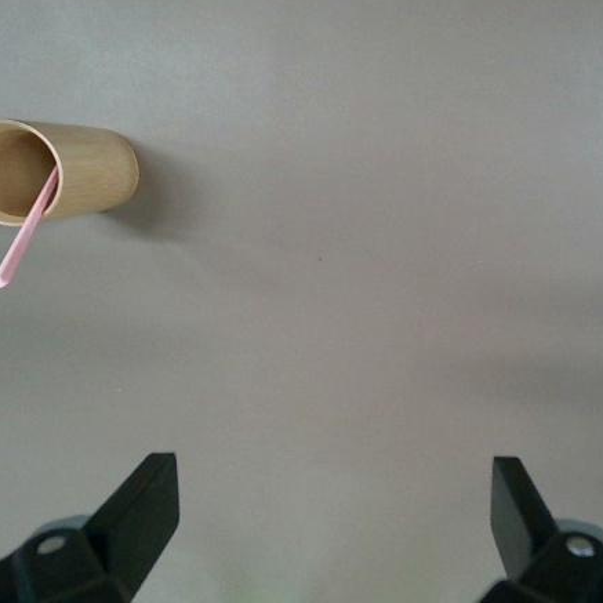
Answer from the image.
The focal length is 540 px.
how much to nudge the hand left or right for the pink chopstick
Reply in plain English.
In the left-right direction, the pink chopstick is displaced from the claw by 0.224 m to the left.

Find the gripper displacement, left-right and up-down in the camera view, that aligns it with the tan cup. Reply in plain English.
The gripper is lined up with the tan cup once it moves 0.292 m to the left and 0.123 m up.

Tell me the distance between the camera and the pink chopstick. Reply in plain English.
The pink chopstick is at a depth of 0.339 m.

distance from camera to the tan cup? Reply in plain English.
The range from the camera to the tan cup is 0.437 m.

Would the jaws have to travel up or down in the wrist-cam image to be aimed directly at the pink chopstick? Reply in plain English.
To face the pink chopstick head-on, the arm should shift in its camera frame up.

